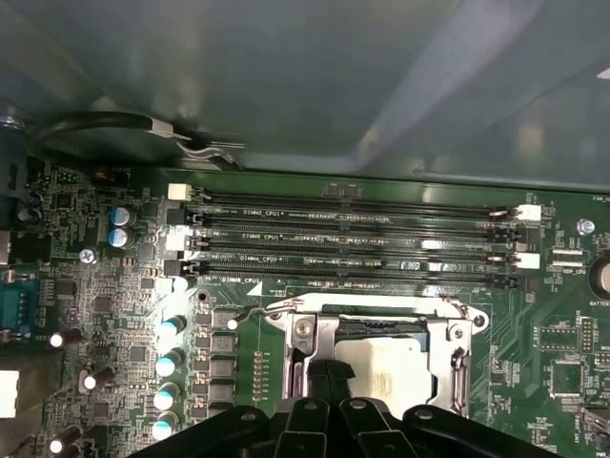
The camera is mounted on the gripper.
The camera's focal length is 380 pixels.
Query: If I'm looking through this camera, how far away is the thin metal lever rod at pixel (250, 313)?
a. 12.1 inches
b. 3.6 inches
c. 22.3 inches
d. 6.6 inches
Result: d. 6.6 inches
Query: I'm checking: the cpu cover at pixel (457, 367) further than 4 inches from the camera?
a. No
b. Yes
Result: b. Yes
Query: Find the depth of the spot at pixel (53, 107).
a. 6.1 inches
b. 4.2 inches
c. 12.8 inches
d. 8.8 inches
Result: b. 4.2 inches
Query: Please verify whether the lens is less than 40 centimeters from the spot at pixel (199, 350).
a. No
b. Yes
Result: b. Yes
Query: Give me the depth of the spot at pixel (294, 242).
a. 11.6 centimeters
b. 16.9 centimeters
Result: b. 16.9 centimeters
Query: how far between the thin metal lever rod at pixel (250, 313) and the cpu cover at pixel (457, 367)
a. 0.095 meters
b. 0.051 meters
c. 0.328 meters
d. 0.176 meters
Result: a. 0.095 meters
